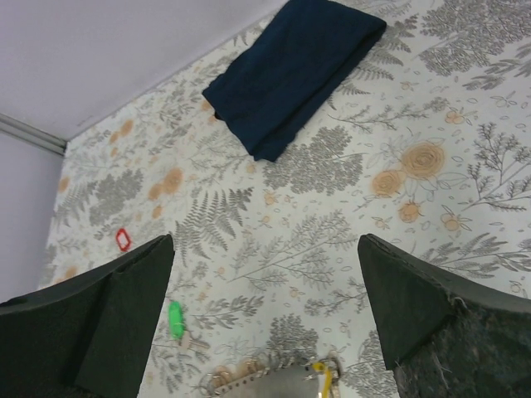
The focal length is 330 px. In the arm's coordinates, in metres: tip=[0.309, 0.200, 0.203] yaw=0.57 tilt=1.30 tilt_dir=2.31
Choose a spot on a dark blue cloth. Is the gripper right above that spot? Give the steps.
Dark blue cloth: at (268, 93)
Spot straight below the gripper: (381, 289)
Error right in the image ≈ -0.108 m
Error up in the image ≈ 0.259 m
Image right, in the arm's axes = (cos(yaw), sin(yaw)) = (cos(0.57), sin(0.57)) = (0.842, 0.540)
Image up, in the arm's axes = (-sin(yaw), cos(yaw)) = (-0.540, 0.842)
Move = error right × image right + error up × image up = -0.108 × (0.842, 0.540) + 0.259 × (-0.540, 0.842) = (-0.231, 0.160) m
New position = tip + move = (0.309, 0.200) + (-0.231, 0.160) = (0.078, 0.360) m
Length of the move = √((-0.231)² + 0.160²) = 0.281 m
Lined up (within 0.02 m)? 0.281 ≥ 0.02, so no
